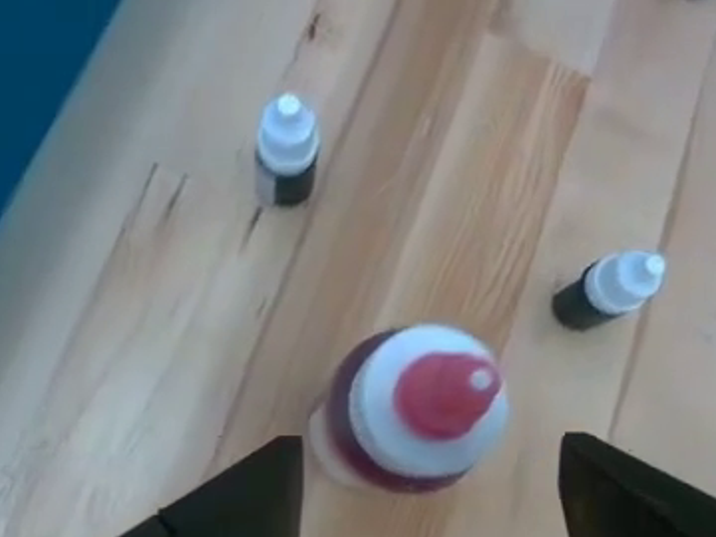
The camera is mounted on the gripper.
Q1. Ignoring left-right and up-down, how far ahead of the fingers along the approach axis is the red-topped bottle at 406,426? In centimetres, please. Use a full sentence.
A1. The along-axis distance from the fingertips to the red-topped bottle at 406,426 works out to 0.5 cm.

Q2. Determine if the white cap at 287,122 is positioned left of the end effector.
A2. Yes.

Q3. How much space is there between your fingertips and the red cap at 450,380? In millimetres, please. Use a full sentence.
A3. The gap between the jaw tips and the red cap at 450,380 is about 15 mm.

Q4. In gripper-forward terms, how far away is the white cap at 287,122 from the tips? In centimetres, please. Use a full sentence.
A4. Measured along the approach axis, the fingertips are short of the white cap at 287,122 by 9.2 cm.

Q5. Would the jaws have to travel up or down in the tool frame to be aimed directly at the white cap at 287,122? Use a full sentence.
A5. To aim directly at the white cap at 287,122, the end effector must shift, in its own frame, up.

